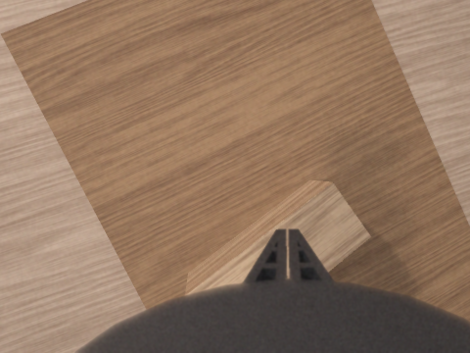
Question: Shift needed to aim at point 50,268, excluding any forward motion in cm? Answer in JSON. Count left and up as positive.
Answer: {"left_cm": 17.8, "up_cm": -8.2}

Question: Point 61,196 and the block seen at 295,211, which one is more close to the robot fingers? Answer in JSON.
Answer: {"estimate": "block seen at 295,211"}

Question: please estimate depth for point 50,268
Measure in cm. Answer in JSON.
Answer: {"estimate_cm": 31.5}

